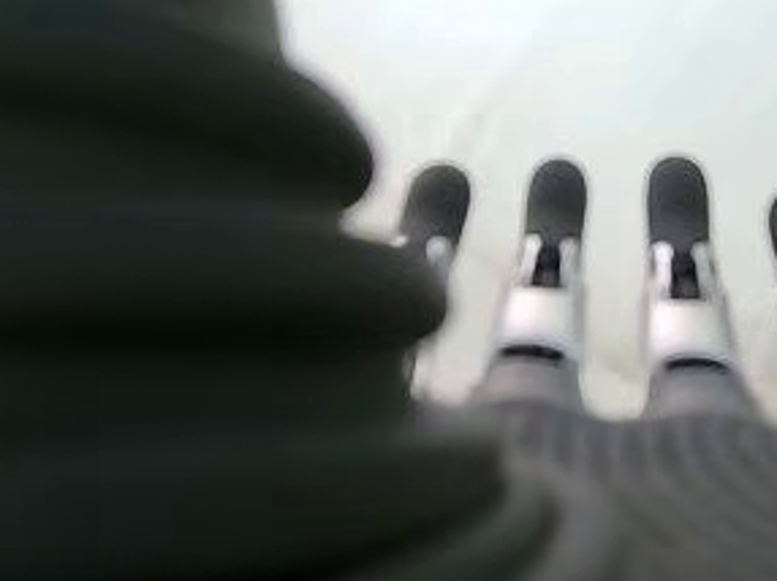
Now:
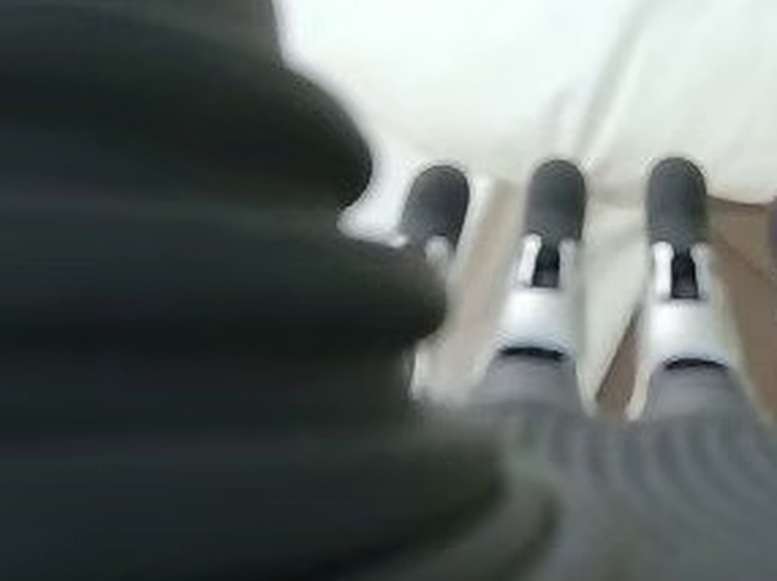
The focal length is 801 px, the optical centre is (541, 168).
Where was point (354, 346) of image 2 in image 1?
on the gripper
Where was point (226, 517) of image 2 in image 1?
on the gripper
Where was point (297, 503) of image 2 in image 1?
on the gripper
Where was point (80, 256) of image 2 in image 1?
on the gripper
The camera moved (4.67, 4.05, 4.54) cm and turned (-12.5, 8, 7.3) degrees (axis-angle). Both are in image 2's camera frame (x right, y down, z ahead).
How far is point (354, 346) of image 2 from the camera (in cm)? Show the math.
In image 1: it moves with the camera, so can't triangulate
Estimated depth ≈ 6.1 cm
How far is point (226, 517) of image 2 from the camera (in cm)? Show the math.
In image 1: it moves with the camera, so can't triangulate
Estimated depth ≈ 4.8 cm
